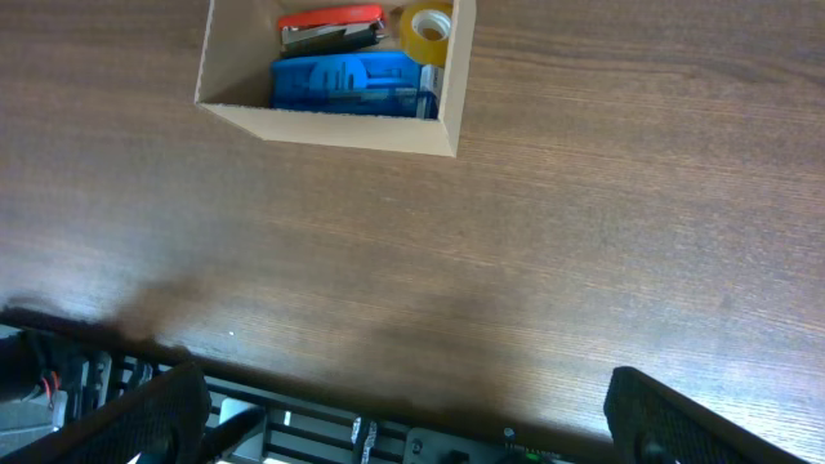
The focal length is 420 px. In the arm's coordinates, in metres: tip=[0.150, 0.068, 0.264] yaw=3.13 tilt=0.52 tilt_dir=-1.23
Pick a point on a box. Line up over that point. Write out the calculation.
Box: pixel (241, 43)
Going straight down, the gripper lands at: (470, 288)
Offset right in the image ≈ -0.192 m
Offset up in the image ≈ 0.210 m
Image right, in the arm's axes = (cos(yaw), sin(yaw)) = (cos(3.13), sin(3.13)) = (-1.000, 0.012)
Image up, in the arm's axes = (-sin(yaw), cos(yaw)) = (-0.012, -1.000)
Move = offset right × image right + offset up × image up = -0.192 × (-1.000, 0.012) + 0.210 × (-0.012, -1.000) = (0.189, -0.212) m
Goal = tip + move = (0.150, 0.068) + (0.189, -0.212) = (0.339, -0.144) m
Length of the move = √(0.189² + (-0.212)²) = 0.284 m
Lined up already (within 0.02 m)? 0.284 ≥ 0.02, so no
